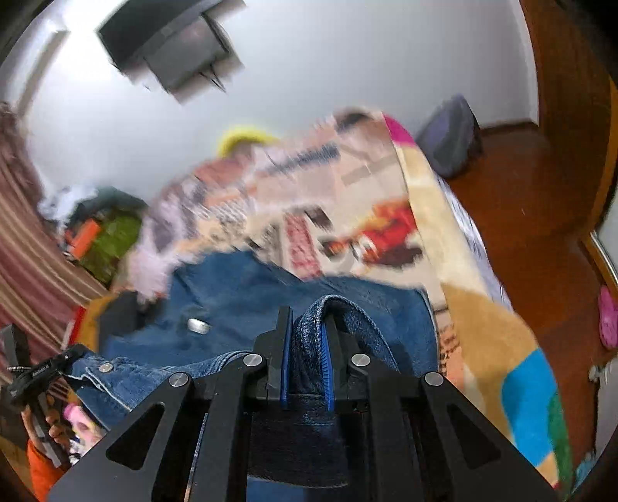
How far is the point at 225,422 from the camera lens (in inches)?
1.88

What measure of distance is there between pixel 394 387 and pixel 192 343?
0.250m

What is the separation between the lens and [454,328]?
175 millimetres

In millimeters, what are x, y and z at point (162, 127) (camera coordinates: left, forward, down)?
(821, 1082, -761)

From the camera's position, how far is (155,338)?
0.933 feet

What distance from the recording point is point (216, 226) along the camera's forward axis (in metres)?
0.520

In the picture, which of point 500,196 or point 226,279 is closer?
point 226,279

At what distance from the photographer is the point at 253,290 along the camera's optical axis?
234 mm

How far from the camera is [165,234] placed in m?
0.546

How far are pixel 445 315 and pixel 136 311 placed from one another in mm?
568

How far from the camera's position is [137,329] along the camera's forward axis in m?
0.401

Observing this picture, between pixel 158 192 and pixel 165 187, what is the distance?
8.5 centimetres

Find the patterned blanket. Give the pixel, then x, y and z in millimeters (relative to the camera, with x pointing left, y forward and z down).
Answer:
[483,332], at (-170, 166, 71)

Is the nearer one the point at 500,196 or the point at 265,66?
the point at 500,196

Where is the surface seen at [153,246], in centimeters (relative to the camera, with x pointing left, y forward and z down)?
(38.6, 53.9, -2.7)

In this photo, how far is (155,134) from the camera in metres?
1.106

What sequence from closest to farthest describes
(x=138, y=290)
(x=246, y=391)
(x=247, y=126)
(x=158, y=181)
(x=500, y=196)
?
1. (x=246, y=391)
2. (x=138, y=290)
3. (x=500, y=196)
4. (x=247, y=126)
5. (x=158, y=181)

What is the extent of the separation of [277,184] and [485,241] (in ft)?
2.697
